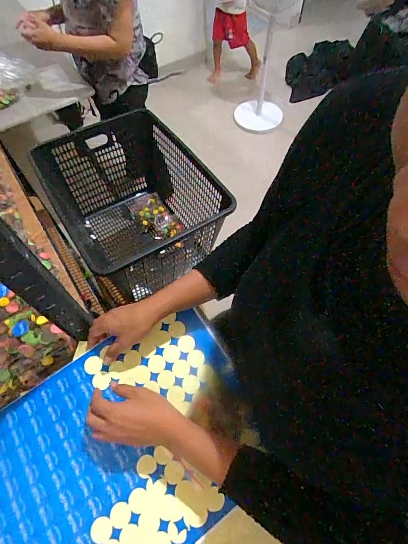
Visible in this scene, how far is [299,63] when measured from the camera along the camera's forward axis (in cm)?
227.7

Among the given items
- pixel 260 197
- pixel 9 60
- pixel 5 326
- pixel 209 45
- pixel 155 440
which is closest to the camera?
pixel 155 440

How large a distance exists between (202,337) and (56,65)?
43.62 inches

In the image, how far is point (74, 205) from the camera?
1.138 m

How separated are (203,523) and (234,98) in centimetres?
253.3

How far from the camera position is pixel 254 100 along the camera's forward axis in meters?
1.979

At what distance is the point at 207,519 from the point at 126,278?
74.7cm

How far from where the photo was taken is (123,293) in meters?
1.060

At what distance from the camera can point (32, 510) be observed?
1.474 ft

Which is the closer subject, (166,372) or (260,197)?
(166,372)

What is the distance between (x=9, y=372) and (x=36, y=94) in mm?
1050

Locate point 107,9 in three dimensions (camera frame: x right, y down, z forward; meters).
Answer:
(-0.284, -0.770, 0.931)

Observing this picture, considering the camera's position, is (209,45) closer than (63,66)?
No

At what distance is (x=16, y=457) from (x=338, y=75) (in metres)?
2.880

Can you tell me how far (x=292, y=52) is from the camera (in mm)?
2193

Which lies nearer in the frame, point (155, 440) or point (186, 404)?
point (155, 440)

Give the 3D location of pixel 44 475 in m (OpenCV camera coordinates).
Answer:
(-0.237, 0.302, 0.470)

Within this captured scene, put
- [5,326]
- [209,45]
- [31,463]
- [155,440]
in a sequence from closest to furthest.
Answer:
[155,440]
[31,463]
[5,326]
[209,45]

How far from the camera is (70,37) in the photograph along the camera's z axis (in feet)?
3.271

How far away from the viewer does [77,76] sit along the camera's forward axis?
1135 millimetres

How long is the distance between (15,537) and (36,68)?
4.220ft

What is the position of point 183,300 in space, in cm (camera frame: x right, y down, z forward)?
(-3.3, 4.5, 50.4)

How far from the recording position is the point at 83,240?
3.700 feet
